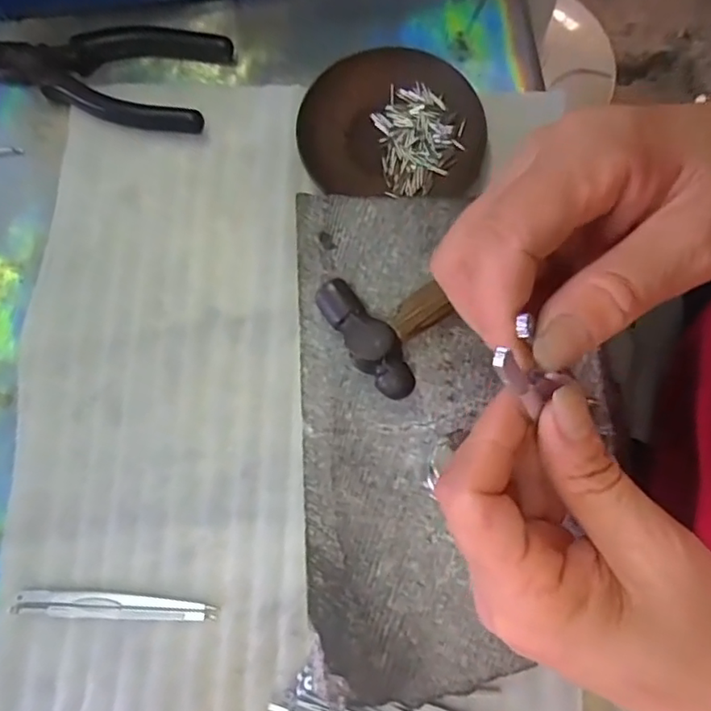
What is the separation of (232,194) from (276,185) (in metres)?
0.03

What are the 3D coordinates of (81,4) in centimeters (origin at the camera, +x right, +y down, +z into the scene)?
(-18.5, -23.7, 39.3)

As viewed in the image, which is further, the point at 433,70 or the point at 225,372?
the point at 433,70

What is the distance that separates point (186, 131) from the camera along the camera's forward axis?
14.84 inches

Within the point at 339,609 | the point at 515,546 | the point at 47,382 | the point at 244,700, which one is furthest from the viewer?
the point at 47,382

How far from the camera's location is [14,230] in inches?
14.42

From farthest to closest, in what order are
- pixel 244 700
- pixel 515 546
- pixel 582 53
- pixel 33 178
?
pixel 582 53 > pixel 33 178 > pixel 244 700 > pixel 515 546

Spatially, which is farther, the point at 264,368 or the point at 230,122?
the point at 230,122

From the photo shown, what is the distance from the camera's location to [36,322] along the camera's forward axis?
0.35 metres

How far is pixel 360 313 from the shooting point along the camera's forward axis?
0.27 m

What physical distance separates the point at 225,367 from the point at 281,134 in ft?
0.50

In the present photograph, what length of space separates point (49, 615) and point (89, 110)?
31.0cm

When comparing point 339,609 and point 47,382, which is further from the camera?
point 47,382

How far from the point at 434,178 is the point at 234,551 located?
0.840 ft

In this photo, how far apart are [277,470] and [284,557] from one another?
4.8 cm

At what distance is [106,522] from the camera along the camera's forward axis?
1.046 ft

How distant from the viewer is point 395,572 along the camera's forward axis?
0.26 meters

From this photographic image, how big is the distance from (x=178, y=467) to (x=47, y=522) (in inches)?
3.07

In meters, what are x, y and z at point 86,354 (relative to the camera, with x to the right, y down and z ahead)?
(-0.161, 0.000, 0.341)

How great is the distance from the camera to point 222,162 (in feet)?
1.22

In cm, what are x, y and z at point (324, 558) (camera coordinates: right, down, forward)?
(-1.4, 9.4, 26.0)

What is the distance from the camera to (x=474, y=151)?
37.0 centimetres

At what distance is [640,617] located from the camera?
0.16 m
